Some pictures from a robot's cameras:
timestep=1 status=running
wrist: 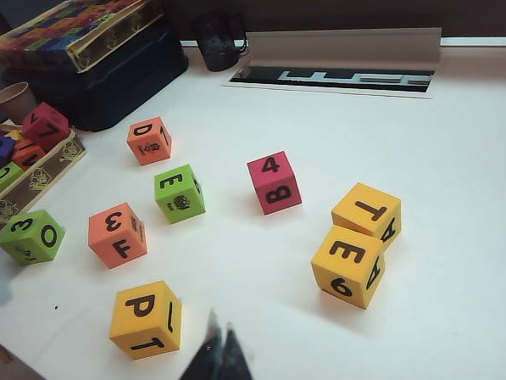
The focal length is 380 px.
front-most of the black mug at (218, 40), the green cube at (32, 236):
The green cube.
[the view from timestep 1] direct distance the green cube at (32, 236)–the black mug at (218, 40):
50.7 cm.
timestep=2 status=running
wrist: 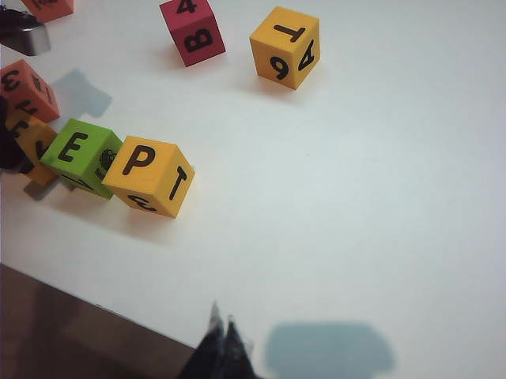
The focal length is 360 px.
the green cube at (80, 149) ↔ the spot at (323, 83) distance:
24.6 cm.
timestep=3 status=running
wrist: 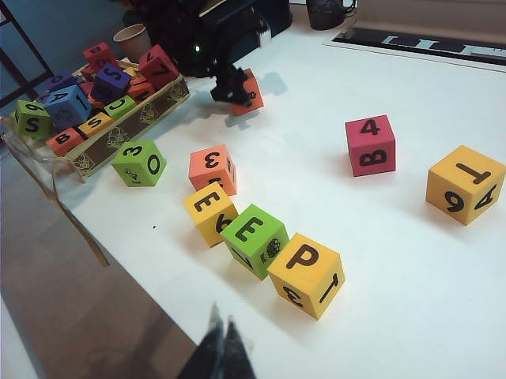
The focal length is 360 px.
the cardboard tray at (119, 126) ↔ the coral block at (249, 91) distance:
23.7 cm.
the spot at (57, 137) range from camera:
63.5 cm.
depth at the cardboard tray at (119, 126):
63.3 cm.
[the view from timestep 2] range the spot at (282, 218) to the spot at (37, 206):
25.1 cm.
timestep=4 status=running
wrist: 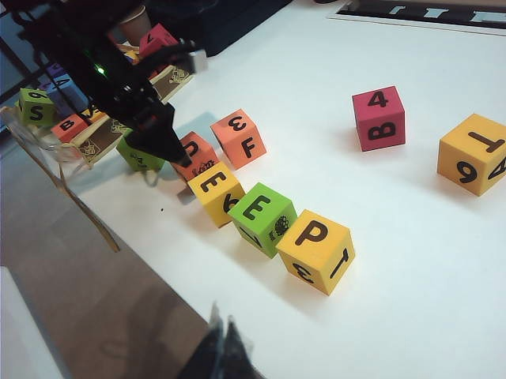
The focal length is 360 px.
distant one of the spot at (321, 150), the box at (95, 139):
The box at (95, 139).
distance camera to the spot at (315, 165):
45.9 cm.
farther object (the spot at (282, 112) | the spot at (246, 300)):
The spot at (282, 112).
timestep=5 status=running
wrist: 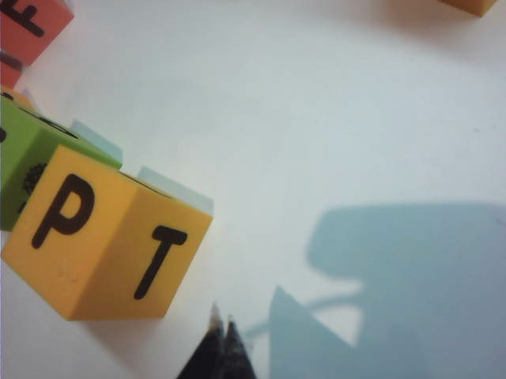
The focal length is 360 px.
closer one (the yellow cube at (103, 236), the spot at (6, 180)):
The yellow cube at (103, 236).
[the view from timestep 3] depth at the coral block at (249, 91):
59.8 cm.
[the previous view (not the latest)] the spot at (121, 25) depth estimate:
77.1 cm.
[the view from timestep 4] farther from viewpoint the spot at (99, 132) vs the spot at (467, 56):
The spot at (99, 132).
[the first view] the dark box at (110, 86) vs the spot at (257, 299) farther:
The dark box at (110, 86).
